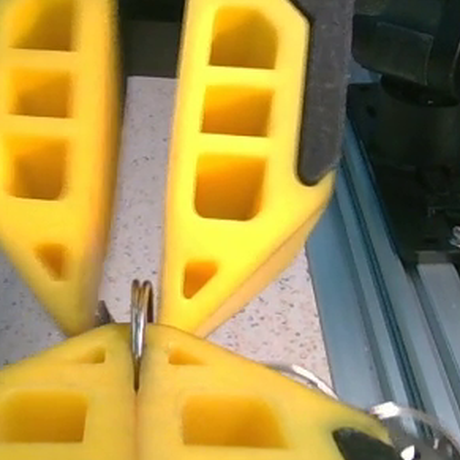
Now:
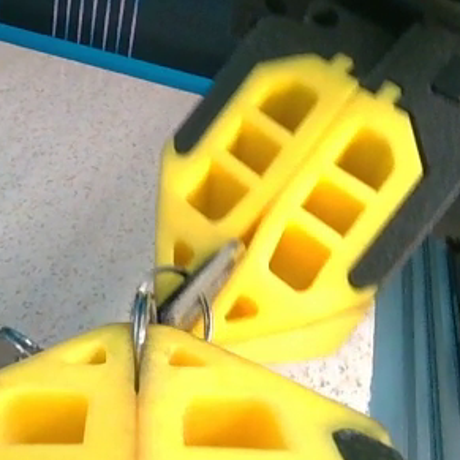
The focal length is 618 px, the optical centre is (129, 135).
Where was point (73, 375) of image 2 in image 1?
on the gripper
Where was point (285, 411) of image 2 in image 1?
on the gripper
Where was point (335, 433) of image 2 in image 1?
on the gripper
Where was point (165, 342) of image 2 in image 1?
on the gripper
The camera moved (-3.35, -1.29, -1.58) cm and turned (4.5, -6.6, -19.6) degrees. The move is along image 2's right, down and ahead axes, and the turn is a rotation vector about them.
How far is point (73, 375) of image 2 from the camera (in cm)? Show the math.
Same point in image 1: it moves with the camera, so can't triangulate
Depth: about 7.5 cm
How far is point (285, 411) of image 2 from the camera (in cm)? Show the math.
Same point in image 1: it moves with the camera, so can't triangulate
Depth: about 6.8 cm
